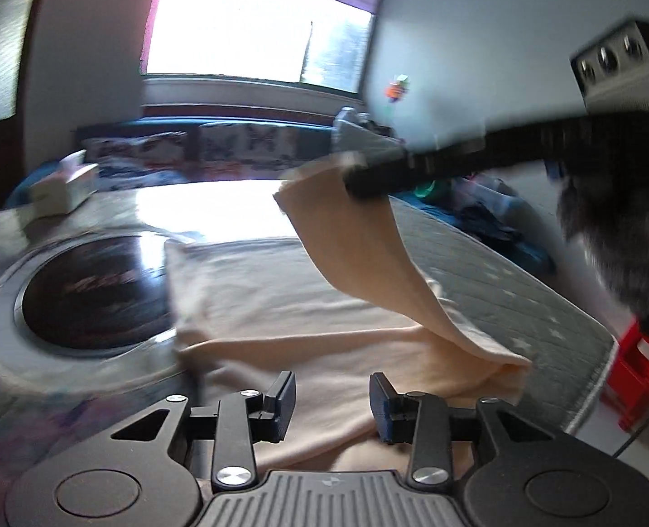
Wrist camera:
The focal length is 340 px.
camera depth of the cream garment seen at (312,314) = 0.3 meters.
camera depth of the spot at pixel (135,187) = 1.4 meters.
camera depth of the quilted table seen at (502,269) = 0.5 meters.
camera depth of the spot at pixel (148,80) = 2.0 meters.
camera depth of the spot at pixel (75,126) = 1.4 meters.
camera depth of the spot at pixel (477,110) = 2.1 meters.
